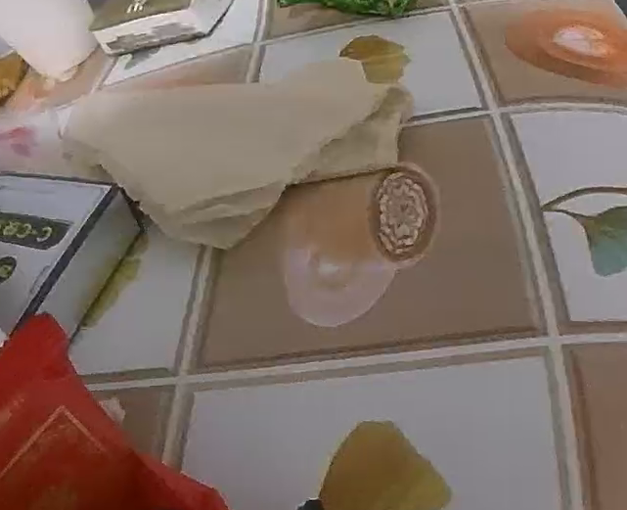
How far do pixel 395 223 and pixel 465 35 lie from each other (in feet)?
0.398

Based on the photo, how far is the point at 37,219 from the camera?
0.192m

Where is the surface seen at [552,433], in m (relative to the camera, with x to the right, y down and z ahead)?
(0.055, 0.037, 0.124)

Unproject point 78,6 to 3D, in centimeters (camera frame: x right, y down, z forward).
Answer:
(-14.4, -16.9, 35.0)

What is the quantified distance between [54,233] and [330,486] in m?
0.122

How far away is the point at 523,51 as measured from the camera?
9.19 inches

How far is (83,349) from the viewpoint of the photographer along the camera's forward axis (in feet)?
0.600

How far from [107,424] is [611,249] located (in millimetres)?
142

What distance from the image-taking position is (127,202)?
0.669 feet

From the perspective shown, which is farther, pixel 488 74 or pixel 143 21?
pixel 143 21

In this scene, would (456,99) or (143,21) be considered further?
(143,21)

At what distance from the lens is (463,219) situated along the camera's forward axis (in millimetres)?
176

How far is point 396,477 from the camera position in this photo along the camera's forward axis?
0.416ft

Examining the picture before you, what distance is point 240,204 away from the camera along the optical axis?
0.641 feet

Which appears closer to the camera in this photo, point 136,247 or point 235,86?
point 136,247

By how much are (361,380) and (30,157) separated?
0.230 meters

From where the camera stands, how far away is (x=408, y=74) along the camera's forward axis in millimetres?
240
